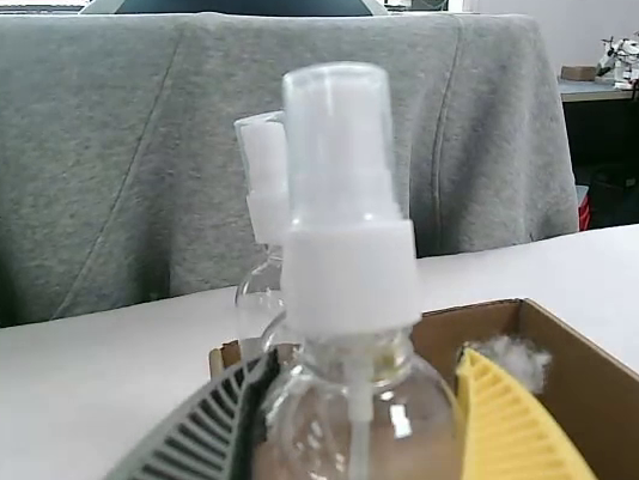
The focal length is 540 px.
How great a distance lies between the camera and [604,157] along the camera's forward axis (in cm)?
195.1

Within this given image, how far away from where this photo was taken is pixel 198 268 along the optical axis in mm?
428

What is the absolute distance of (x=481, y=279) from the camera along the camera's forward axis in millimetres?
432

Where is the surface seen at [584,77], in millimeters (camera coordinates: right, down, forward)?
(1053, -646, 2139)

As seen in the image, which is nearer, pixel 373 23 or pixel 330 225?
pixel 330 225

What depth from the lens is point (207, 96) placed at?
374 millimetres

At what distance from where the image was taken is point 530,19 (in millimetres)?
426

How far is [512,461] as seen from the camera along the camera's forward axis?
3.44 inches

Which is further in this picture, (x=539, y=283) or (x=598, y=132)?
(x=598, y=132)

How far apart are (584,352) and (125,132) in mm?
312

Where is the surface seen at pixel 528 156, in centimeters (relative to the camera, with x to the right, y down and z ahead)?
(17.9, -7.2, 46.0)

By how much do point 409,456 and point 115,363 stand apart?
0.955ft

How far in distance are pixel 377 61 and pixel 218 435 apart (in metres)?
0.339

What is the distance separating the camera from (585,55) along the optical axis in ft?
8.956

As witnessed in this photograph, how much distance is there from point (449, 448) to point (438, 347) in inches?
7.25

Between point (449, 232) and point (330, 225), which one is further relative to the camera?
point (449, 232)

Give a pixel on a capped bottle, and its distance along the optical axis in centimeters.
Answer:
(354, 454), 9.4 centimeters

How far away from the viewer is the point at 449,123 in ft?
1.441
